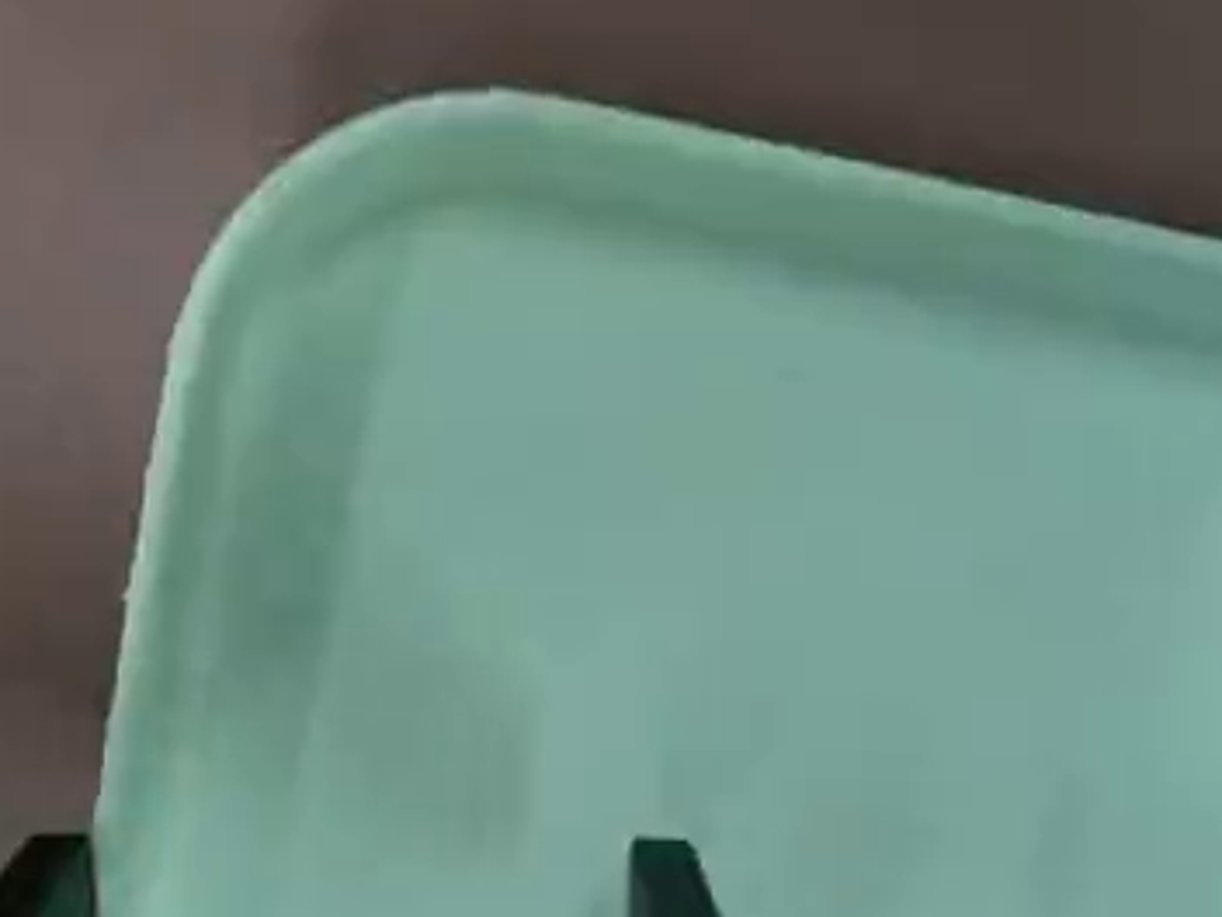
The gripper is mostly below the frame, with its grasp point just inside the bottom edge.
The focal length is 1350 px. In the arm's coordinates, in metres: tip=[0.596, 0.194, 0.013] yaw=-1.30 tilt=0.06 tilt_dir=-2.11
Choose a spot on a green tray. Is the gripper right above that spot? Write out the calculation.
Green tray: pixel (1046, 581)
Going straight down, the gripper lands at: (371, 838)
Offset right in the picture ~ 0.084 m
Offset up in the picture ~ 0.033 m
Picture right, in the arm's axes = (cos(yaw), sin(yaw)) = (cos(-1.30), sin(-1.30)) = (0.267, -0.964)
Picture up, in the arm's axes = (-sin(yaw), cos(yaw)) = (0.964, 0.267)
Move = offset right * picture right + offset up * picture up = 0.084 * (0.267, -0.964) + 0.033 * (0.964, 0.267) = (0.054, -0.072) m
Target = tip + move = (0.596, 0.194) + (0.054, -0.072) = (0.650, 0.122) m
Distance to move = sqrt(0.054**2 + (-0.072)**2) = 0.090 m
Lined up (within 0.02 m)? 0.090 >= 0.02, so no
